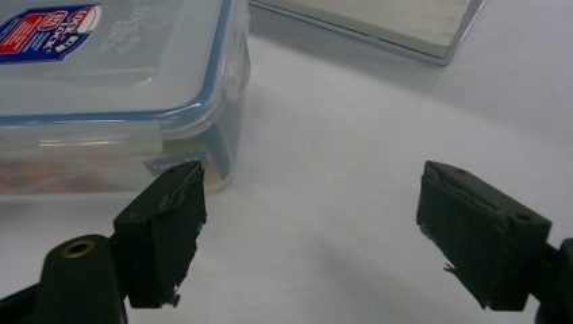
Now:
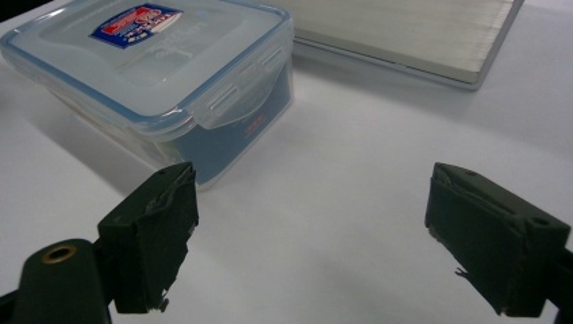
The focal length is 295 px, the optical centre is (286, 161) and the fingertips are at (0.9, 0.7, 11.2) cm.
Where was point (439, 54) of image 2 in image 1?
[411, 27]
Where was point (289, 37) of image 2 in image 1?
[246, 1]
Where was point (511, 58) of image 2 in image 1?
[482, 35]
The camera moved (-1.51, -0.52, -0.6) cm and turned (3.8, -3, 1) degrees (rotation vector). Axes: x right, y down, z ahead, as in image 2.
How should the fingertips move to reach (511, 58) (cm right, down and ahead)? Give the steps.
Same point in image 1: (482, 35)
Lens distortion: small
Corrected for the turn = (482, 35) rotated by (-3.8, 3, -1) degrees = (497, 50)
Disparity in x = 497 - 511 = -14 px
Pixels from centre = 497 - 286 = 211 px
Depth = (focal length * move right - pixels from centre * move ahead) / disparity = (295 * (-1.51) - 211 * (-0.6)) / (-14) = (-445.45 - (-126.6)) / (-14) = -318.85 / (-14) = 22.8 cm
Right of the camera ≈ 17.7 cm
Down from the camera ≈ -8.0 cm
Offset = (right, down, depth) - fingertips = (17.7, -8.0, 22.8) - (0.9, 0.7, 11.2) = (16.8, -8.7, 11.6) cm
If I closed now, would that point be between the fingertips? no
